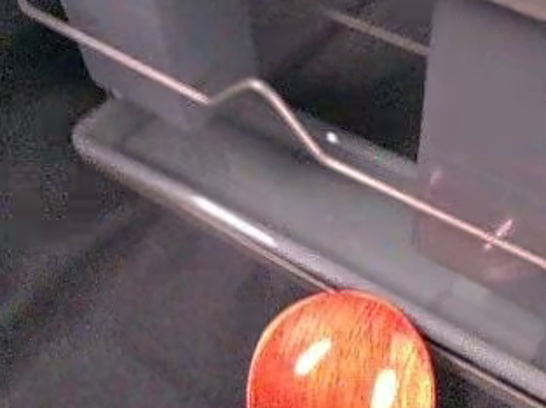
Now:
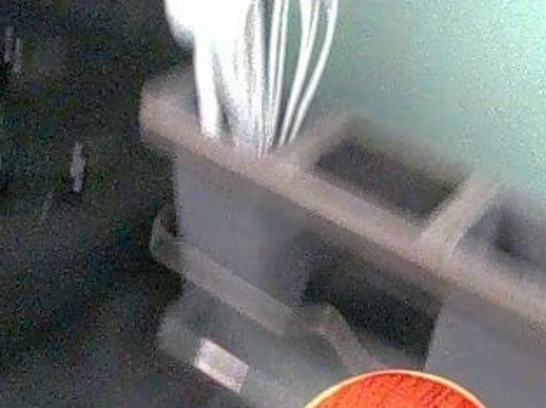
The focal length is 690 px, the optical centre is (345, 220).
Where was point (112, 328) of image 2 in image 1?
[21, 143]
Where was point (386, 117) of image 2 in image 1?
out of view
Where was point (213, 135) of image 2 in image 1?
out of view
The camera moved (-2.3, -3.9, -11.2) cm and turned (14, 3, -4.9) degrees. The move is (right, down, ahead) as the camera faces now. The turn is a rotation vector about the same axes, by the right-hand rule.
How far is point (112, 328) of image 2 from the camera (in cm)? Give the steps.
Match in image 1: (21, 143)
Lens distortion: small
With the camera's turn undone = (21, 143) rotated by (-14, -3, 4.9) degrees = (-23, 283)
Shift in x = -23 - 112 = -135 px
Pixels from centre = -23 - 345 = -368 px
Depth = (focal length * move right - pixels from centre * move ahead) / shift = (690 * (-2.3) - (-368) * (-11.2)) / (-135) = (-1587 - 4121.6) / (-135) = -5708.6 / (-135) = 42.3 cm
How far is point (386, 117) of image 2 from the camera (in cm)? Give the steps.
Match in image 1: out of view, so can't triangulate
Depth ~ 97.2 cm
